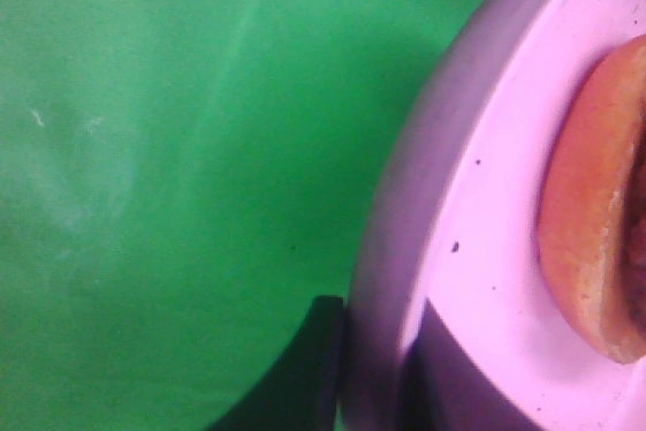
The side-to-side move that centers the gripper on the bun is 0.058 m to the right.
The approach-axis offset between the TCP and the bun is 0.041 m.
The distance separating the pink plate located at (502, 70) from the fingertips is 0.061 m.
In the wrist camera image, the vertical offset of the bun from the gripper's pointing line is 0.016 m up.
